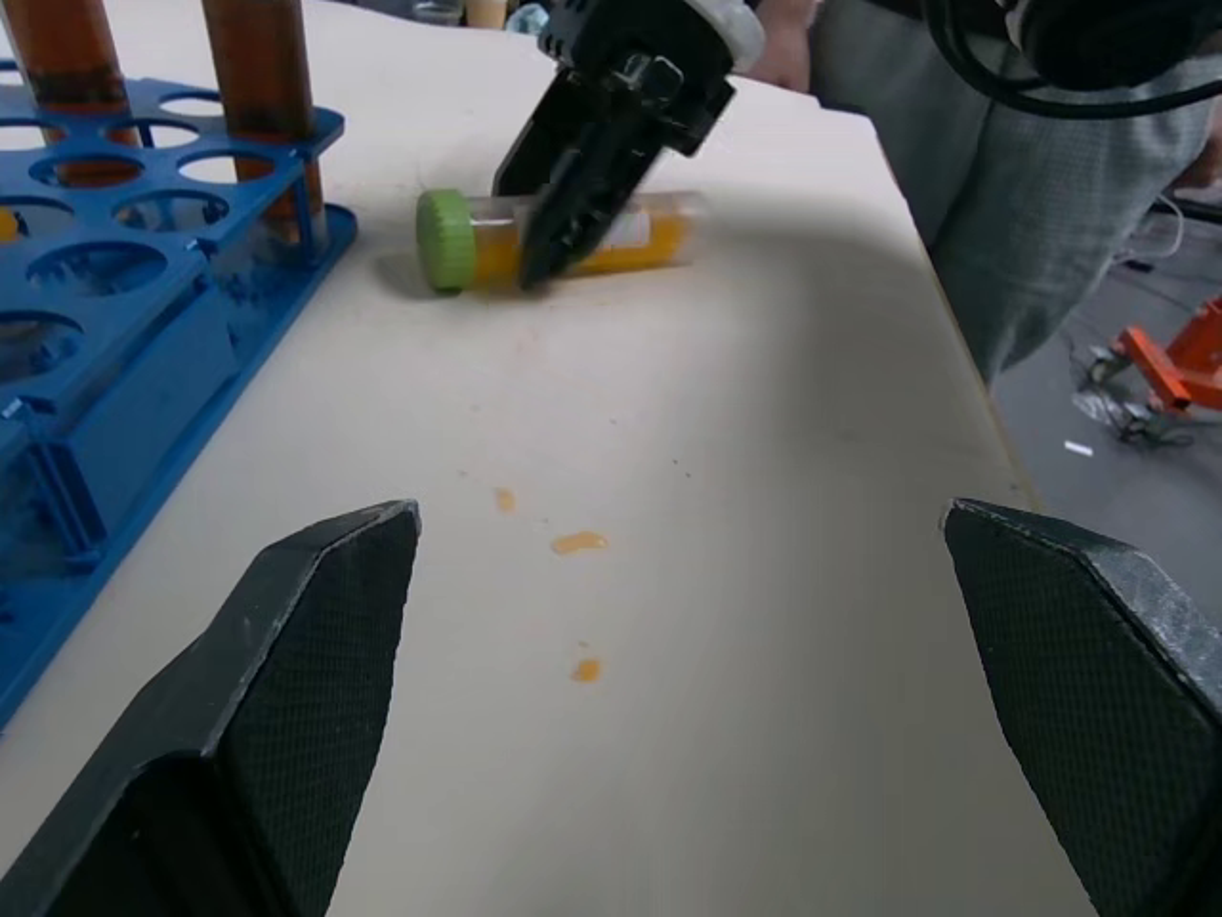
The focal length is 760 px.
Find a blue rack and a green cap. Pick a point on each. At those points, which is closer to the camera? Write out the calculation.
Blue rack: at (149, 291), depth ≈ 17.1 cm
Green cap: at (443, 211), depth ≈ 25.6 cm
Depths: 17.1 < 25.6
Closer: blue rack
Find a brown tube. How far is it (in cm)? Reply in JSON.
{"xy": [256, 37], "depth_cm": 23.0}
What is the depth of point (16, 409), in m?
0.14
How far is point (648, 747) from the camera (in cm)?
14.9
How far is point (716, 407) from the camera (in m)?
0.24
